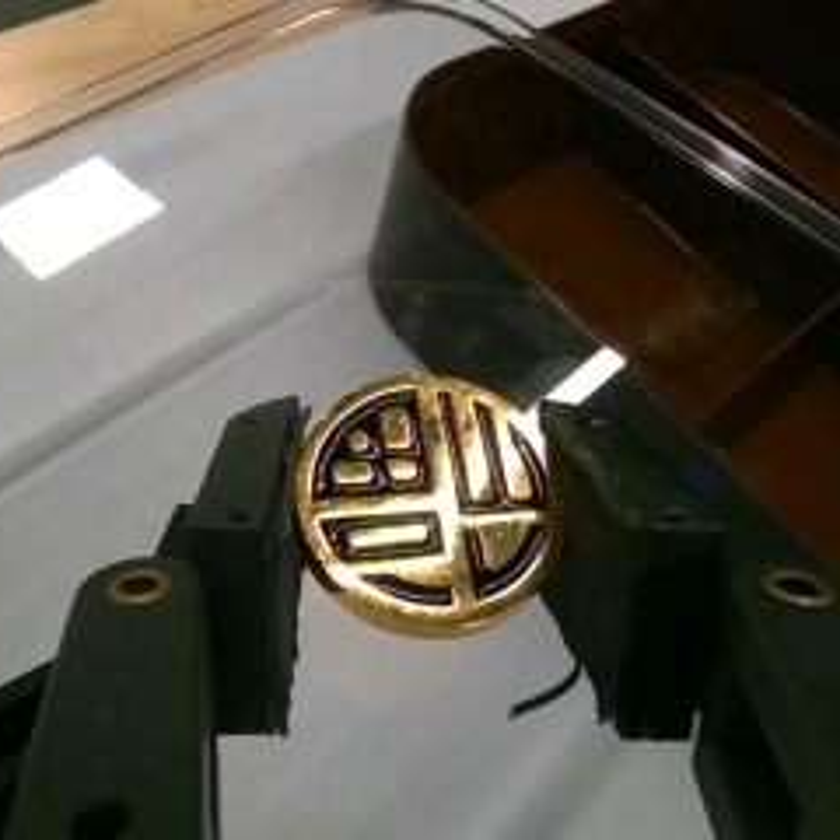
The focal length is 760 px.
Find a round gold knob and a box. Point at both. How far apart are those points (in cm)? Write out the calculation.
Round gold knob: pixel (425, 509), depth ≈ 9.1 cm
Box: pixel (736, 295), depth ≈ 28.8 cm
Offset across the image ≈ 14.9 cm
Depth offset = 28.8 - 9.1 = 19.7 cm
Total distance = sqrt(offset across the image^2 + depth offset^2) = sqrt(14.9^2 + 19.7^2) = 24.7 cm
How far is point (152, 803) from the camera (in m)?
0.047
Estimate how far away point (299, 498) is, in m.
0.090
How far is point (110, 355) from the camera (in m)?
0.237
